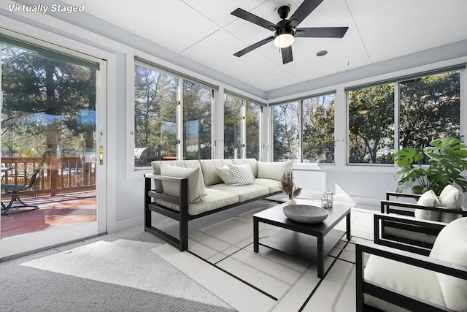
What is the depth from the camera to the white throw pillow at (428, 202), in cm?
159.1
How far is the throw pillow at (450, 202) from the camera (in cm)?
154.2
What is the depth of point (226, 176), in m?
3.193
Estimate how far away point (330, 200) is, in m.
2.207
